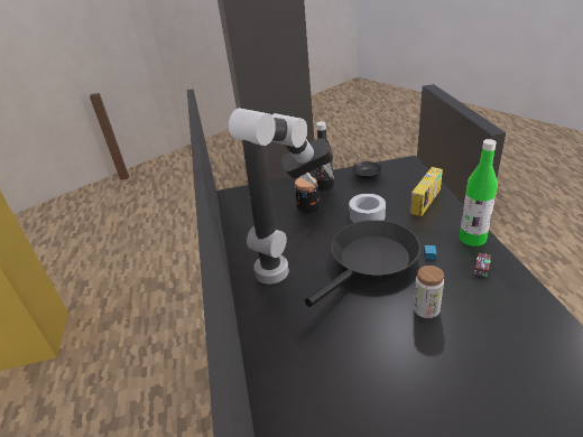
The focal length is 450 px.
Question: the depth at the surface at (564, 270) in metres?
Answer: 2.12

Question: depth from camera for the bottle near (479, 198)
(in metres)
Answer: 1.14

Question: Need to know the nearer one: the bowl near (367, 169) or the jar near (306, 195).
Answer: jar

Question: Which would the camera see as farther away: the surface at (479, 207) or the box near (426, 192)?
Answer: box near (426, 192)

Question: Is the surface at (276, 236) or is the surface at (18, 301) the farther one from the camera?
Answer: surface at (18, 301)

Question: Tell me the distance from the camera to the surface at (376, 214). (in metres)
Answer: 1.33

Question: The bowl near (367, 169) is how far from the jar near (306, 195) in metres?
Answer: 0.34

